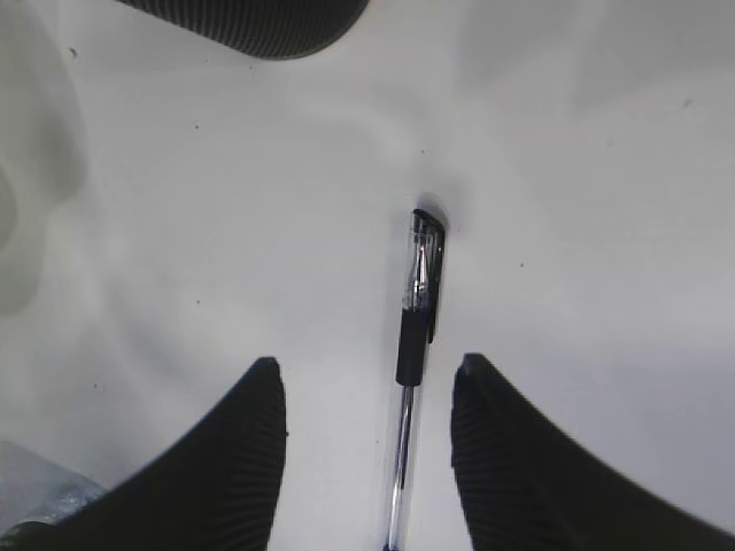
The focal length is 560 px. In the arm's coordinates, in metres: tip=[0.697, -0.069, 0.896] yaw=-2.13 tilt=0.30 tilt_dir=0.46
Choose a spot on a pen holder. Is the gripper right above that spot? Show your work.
Pen holder: at (247, 21)
Where the gripper would land: (424, 254)
Error right in the image: about -0.047 m
Error up in the image: about 0.078 m
Image right, in the arm's axes = (cos(yaw), sin(yaw)) = (cos(-2.13), sin(-2.13)) = (-0.531, -0.848)
Image up, in the arm's axes = (-sin(yaw), cos(yaw)) = (0.848, -0.531)
Move = error right * image right + error up * image up = -0.047 * (-0.531, -0.848) + 0.078 * (0.848, -0.531) = (0.091, -0.002) m
Target = tip + move = (0.697, -0.069) + (0.091, -0.002) = (0.788, -0.071) m
Distance to move = sqrt(0.091^2 + (-0.002)^2) = 0.091 m
Lined up (within 0.02 m)? 0.091 >= 0.02, so no
